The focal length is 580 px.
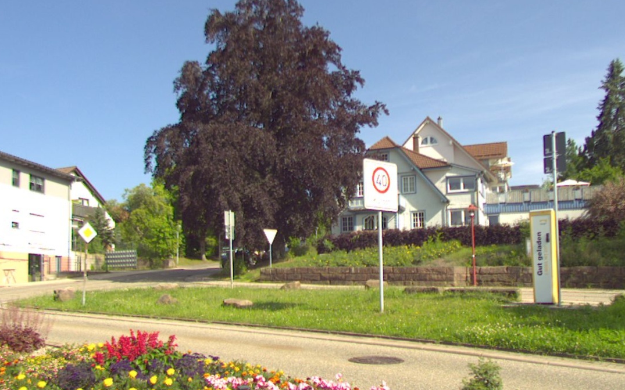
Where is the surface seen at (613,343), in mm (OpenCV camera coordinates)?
(4389, 2104, 8305)

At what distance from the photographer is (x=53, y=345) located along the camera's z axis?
29.9 ft

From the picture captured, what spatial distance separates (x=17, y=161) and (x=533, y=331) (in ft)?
129

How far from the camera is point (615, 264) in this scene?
959 inches

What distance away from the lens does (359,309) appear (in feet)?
41.7

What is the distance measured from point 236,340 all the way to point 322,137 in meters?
22.6

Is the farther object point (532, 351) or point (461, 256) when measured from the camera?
point (461, 256)

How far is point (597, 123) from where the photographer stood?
7808cm

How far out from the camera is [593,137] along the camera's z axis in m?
79.1

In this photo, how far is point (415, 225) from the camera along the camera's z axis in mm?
45712

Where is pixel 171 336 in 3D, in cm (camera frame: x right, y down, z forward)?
(-288, 282, 1167)

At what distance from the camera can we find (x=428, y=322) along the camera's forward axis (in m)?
10.8

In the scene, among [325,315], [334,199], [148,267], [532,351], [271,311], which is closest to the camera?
[532,351]

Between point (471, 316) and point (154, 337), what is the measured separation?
6.33m

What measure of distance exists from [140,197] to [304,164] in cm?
2791

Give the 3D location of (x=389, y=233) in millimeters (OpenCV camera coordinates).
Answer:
(6011, 2874, 44851)

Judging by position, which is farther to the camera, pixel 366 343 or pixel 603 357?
pixel 366 343

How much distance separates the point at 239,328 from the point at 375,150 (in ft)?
119

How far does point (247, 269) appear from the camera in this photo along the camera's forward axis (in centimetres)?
3418

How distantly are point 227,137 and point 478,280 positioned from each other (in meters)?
14.7

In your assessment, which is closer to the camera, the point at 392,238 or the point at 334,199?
the point at 334,199

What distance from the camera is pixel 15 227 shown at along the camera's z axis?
41.2 metres

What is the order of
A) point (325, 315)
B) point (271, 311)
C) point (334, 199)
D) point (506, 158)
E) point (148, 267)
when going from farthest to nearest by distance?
point (506, 158) > point (148, 267) > point (334, 199) > point (271, 311) > point (325, 315)
